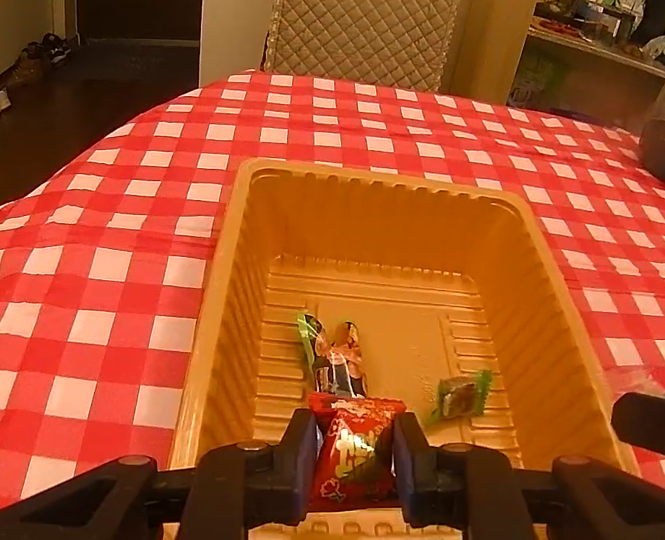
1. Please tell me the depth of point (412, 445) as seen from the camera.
Point (412, 445) sits about 11.4 cm away.
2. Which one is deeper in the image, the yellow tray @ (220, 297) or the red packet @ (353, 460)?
Farther: the yellow tray
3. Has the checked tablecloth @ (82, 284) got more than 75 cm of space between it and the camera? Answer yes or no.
No
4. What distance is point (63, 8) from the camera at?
261.6 cm, roughly.
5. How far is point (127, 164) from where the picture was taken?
Its depth is about 47.9 cm.
